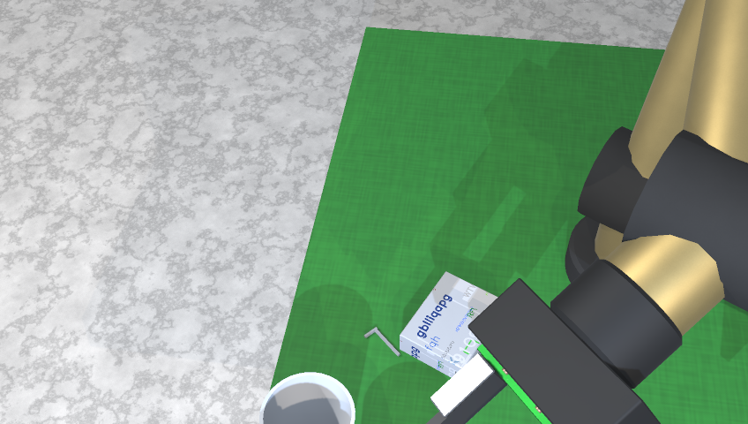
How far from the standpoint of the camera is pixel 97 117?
2.034m

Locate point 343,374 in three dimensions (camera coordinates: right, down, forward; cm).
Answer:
(-2.8, 14.9, 74.9)

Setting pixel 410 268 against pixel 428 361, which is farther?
pixel 410 268

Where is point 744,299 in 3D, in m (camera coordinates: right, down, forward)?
(0.222, 0.052, 0.487)

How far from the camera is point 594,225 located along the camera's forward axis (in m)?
0.809

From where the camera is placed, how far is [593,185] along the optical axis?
0.706m

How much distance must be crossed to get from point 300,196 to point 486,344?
1.346 meters

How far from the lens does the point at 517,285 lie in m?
0.538

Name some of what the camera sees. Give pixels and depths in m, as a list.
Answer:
- box (446, 325): 0.748 m

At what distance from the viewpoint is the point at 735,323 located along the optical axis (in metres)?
0.772

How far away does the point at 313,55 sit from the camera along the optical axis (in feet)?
7.119

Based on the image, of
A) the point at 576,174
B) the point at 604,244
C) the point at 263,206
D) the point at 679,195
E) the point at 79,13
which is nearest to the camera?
the point at 679,195

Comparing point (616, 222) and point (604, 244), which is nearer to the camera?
point (616, 222)

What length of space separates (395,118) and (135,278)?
94.8cm

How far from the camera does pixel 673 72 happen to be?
25.44 inches

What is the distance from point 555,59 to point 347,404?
0.570 meters

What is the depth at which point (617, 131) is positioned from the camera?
71.7 centimetres

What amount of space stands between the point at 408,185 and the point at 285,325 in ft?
2.636
